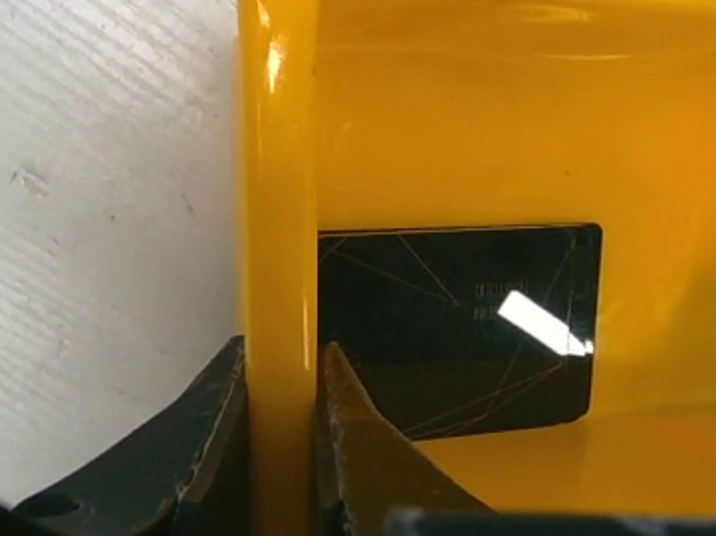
Distance of the glossy card seen at (461, 328) from the lens, in cm? Format: JSON
Answer: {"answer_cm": 19.7}
Please report the distance between the lens and the spot at (24, 159). Answer in cm. Format: JSON
Answer: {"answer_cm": 18.0}
How far away from the viewer does the spot at (98, 346) sit, in cm? Format: JSON
Answer: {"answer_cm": 19.1}
What's the length of the vector from the spot at (24, 159) to the glossy card seen at (461, 328), in cm? Format: JSON
Answer: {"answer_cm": 11.4}
I want to know how far the spot at (94, 421) is from the camera. Answer in cm. Format: JSON
Answer: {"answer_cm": 19.4}
Estimate how far from the lens the spot at (713, 515) is. Answer in cm. Format: JSON
Answer: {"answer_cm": 18.3}
How far does the camera sit from the spot at (504, 308), in cm? Format: JSON
Answer: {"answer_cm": 20.1}
How much distance separates the camera from the spot at (14, 459), in cm? Format: JSON
Answer: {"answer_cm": 19.1}
